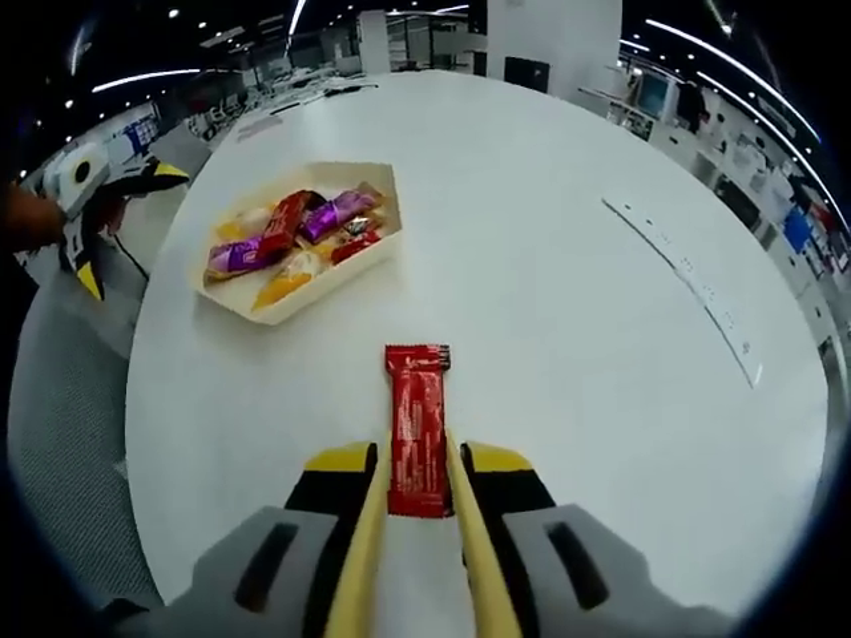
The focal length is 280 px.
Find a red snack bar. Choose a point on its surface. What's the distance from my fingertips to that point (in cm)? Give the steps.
Where the fingertips would meet: at (444, 435), depth ≈ 12.8 cm
Red snack bar: at (418, 492), depth ≈ 11.5 cm
Forward = object depth − fingertip depth = 11.5 − 12.8 = -1.3 cm
Right of the fingertips ≈ -1.3 cm
Down from the fingertips ≈ 2.6 cm
Straight-line distance = √(forward² + right² + down²) = √((-1.3)² + (-1.3)² + 2.6²) = 3.2 cm
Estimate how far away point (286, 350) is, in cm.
17.6
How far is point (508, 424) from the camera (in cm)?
14.4
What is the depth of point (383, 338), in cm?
17.8
